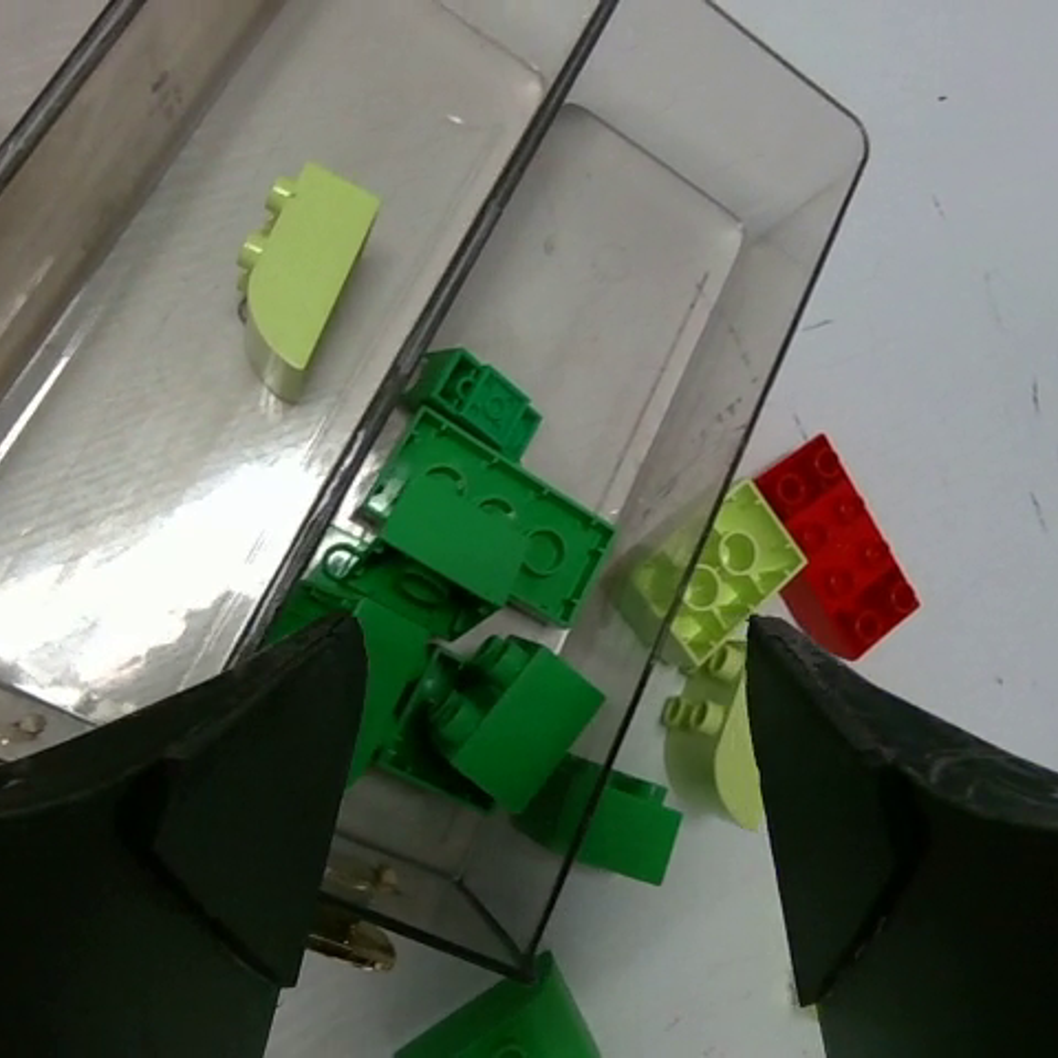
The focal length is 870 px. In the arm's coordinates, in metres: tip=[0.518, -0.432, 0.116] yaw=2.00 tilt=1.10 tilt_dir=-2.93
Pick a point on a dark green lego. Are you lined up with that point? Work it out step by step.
Dark green lego: pixel (631, 836)
Spot straight below the gripper: (481, 646)
Offset right in the image ≈ 0.045 m
Offset up in the image ≈ -0.046 m
Image right, in the arm's axes = (cos(yaw), sin(yaw)) = (cos(2.00), sin(2.00)) = (-0.416, 0.909)
Image up, in the arm's axes = (-sin(yaw), cos(yaw)) = (-0.909, -0.416)
Move = offset right × image right + offset up × image up = 0.045 × (-0.416, 0.909) + (-0.046) × (-0.909, -0.416) = (0.023, 0.060) m
Target = tip + move = (0.518, -0.432) + (0.023, 0.060) = (0.541, -0.372) m
Length of the move = √(0.023² + 0.060²) = 0.064 m
Lined up (within 0.02 m)? 0.064 ≥ 0.02, so no
